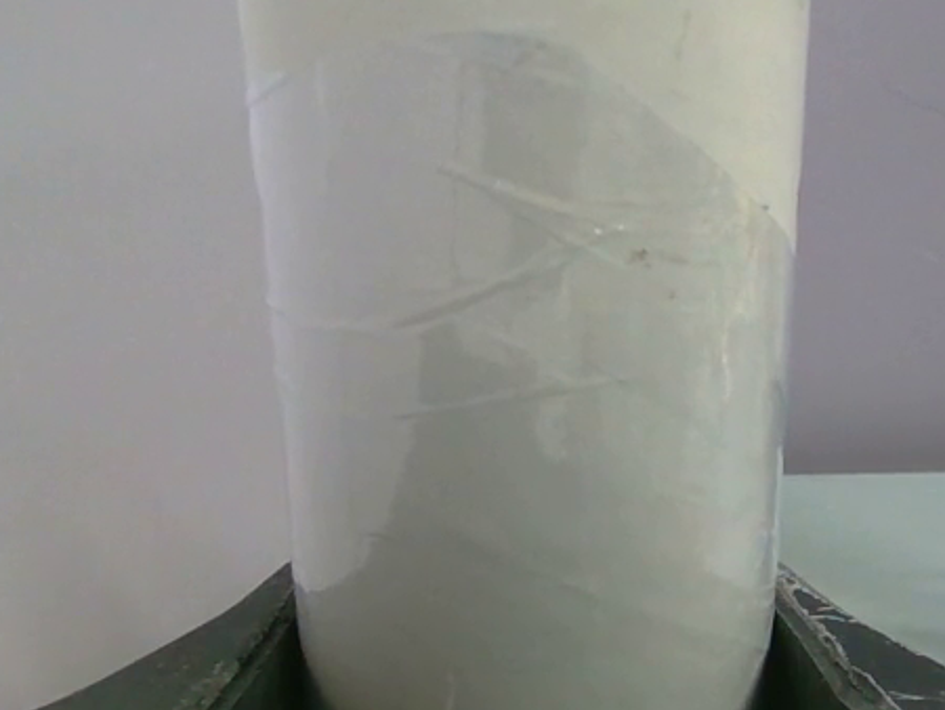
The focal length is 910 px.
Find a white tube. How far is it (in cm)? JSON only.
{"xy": [523, 101], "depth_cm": 7.5}
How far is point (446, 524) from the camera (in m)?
0.085
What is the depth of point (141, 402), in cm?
80.3
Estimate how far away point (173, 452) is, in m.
0.828
